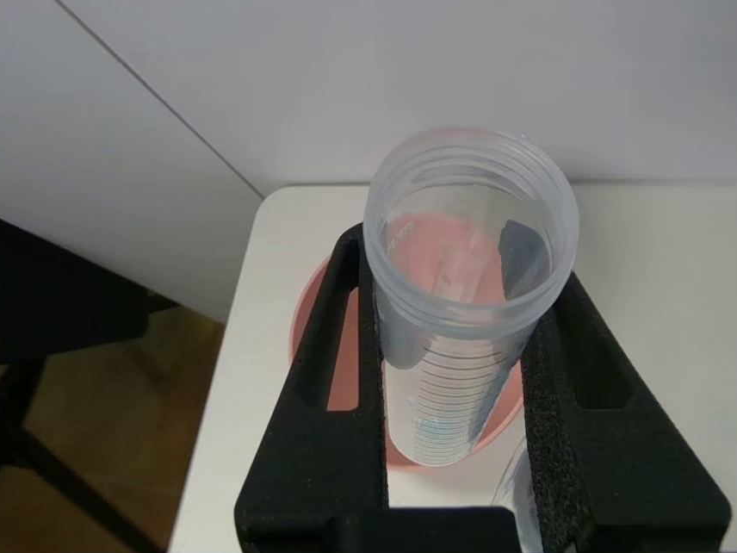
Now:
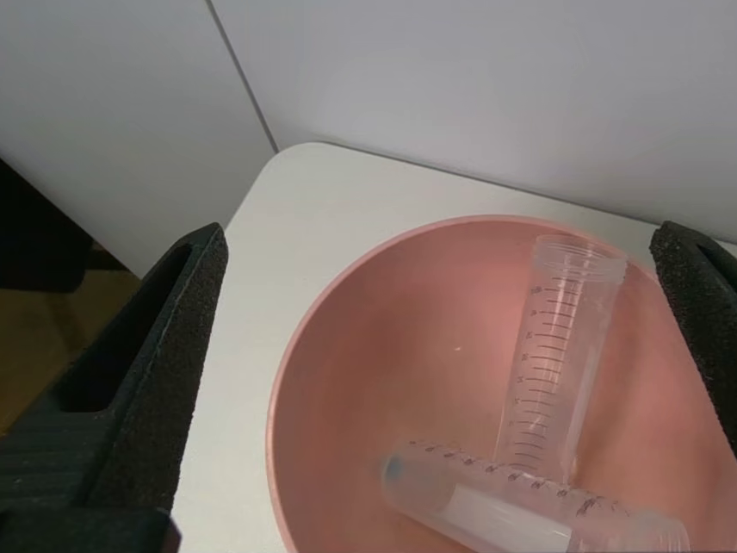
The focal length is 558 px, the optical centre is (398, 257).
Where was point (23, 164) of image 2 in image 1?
[82, 249]
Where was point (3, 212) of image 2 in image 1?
[76, 288]
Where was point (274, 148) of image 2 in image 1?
[259, 195]
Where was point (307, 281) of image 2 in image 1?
[304, 283]
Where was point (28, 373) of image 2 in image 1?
[128, 410]
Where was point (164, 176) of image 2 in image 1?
[190, 231]
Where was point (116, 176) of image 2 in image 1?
[154, 239]
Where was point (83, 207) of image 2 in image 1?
[134, 267]
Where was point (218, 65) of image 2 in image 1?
[204, 158]
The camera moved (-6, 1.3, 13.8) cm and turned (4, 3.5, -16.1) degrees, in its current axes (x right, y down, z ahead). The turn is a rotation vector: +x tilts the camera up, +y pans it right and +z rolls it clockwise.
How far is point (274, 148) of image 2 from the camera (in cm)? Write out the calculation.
Match in image 1: (259, 195)
Lens distortion: small
Corrected for the turn = (259, 195) rotated by (-4, -3.5, 16.1) degrees = (241, 192)
Shift in y = 192 - 148 = 44 px
Pixels from centre = 192 - 257 = -65 px
Depth = (focal length × move down - pixels from centre × move ahead) / shift = (558 × 1.3 - (-65) × 13.8) / 44 = (725.4 - (-897)) / 44 = 1622.4 / 44 = 36.9 cm
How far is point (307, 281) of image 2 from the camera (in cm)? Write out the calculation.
Match in image 1: (304, 283)
Lens distortion: small
Corrected for the turn = (304, 283) rotated by (-4, -3.5, 16.1) degrees = (259, 290)
Shift in x = 259 - 307 = -48 px
Pixels from centre = 259 - 398 = -139 px
Depth = (focal length × move right - pixels from centre × move ahead) / shift = (558 × (-6) - (-139) × 13.8) / (-48) = (-3348 - (-1918.2)) / (-48) = -1429.8 / (-48) = 29.8 cm
